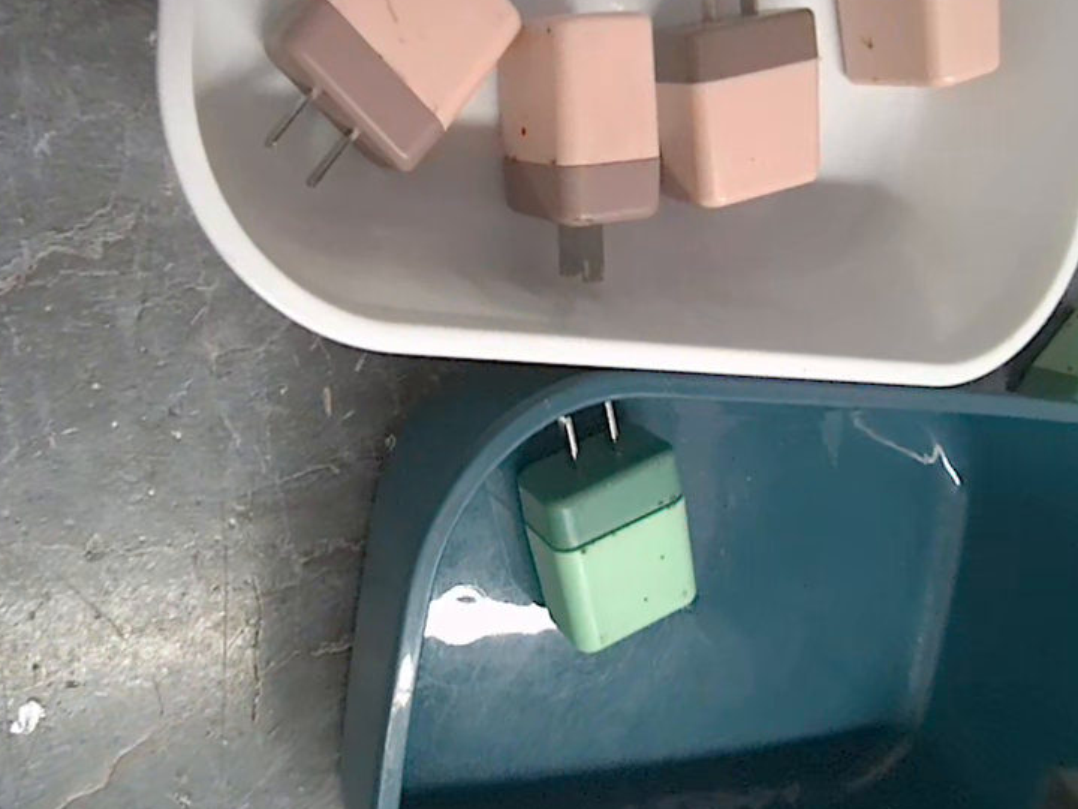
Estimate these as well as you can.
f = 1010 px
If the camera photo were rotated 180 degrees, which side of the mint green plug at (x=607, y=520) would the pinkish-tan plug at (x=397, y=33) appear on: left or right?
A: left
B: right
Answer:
B: right
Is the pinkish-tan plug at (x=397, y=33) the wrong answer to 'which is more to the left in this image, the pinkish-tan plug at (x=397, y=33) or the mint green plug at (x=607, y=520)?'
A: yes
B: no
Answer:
B: no
